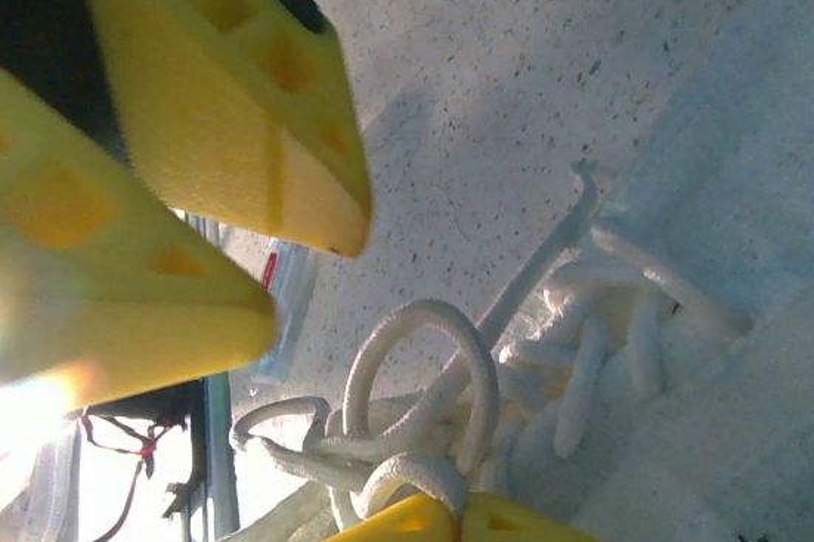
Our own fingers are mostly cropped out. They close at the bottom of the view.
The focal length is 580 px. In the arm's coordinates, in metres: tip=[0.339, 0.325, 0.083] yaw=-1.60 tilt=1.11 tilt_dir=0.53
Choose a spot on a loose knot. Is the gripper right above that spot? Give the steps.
Loose knot: pixel (407, 439)
Where the gripper would land: (588, 529)
Gap right in the picture ~ -0.009 m
Gap up in the picture ~ 0.015 m
Picture right, in the arm's axes = (cos(yaw), sin(yaw)) = (cos(-1.60), sin(-1.60)) = (-0.029, -1.000)
Picture up, in the arm's axes = (-sin(yaw), cos(yaw)) = (1.000, -0.029)
Move = gap right * picture right + gap up * picture up = -0.009 * (-0.029, -1.000) + 0.015 * (1.000, -0.029) = (0.015, 0.009) m
Goal = tip + move = (0.339, 0.325) + (0.015, 0.009) = (0.354, 0.334) m
Distance to move = sqrt(0.015**2 + 0.009**2) = 0.017 m
Lined up (within 0.02 m)? 0.017 < 0.02, so yes
